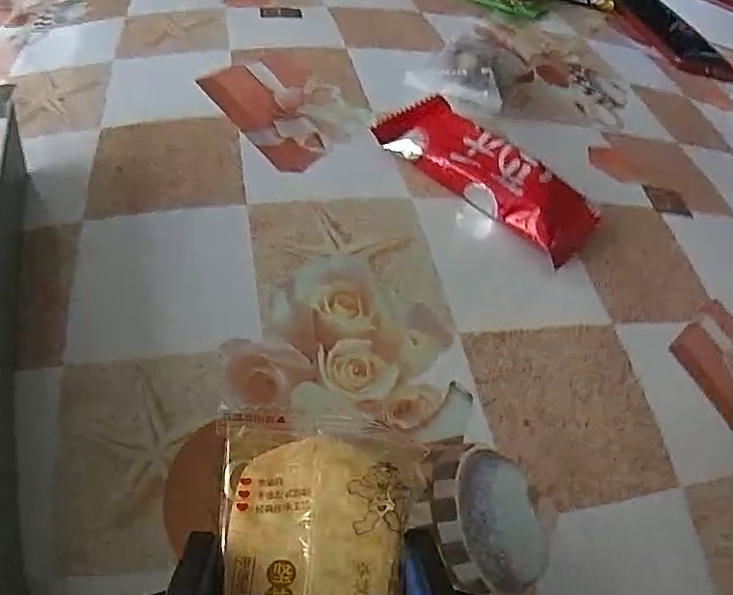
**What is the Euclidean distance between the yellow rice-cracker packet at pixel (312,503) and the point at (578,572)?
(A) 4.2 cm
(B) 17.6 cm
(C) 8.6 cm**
C

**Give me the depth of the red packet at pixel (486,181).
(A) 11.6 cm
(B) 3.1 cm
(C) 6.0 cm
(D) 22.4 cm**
D

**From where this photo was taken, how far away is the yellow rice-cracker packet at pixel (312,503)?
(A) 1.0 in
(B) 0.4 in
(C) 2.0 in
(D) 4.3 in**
D

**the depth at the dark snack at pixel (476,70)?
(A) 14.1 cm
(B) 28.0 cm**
B

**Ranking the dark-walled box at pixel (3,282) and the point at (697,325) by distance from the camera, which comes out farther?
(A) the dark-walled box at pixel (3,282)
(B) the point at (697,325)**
B

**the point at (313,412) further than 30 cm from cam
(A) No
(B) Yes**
A

